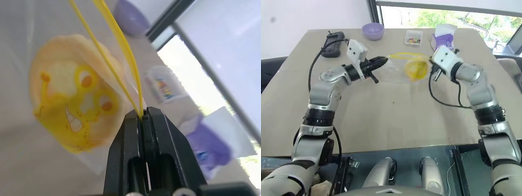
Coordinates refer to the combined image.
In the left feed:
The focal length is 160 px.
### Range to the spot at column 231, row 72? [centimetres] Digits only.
63.0

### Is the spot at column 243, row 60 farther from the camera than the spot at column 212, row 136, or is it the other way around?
spot at column 243, row 60

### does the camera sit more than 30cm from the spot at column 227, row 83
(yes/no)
yes

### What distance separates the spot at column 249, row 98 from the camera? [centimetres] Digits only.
60.0

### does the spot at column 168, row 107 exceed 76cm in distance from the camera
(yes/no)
no

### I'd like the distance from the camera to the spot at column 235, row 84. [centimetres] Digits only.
62.3

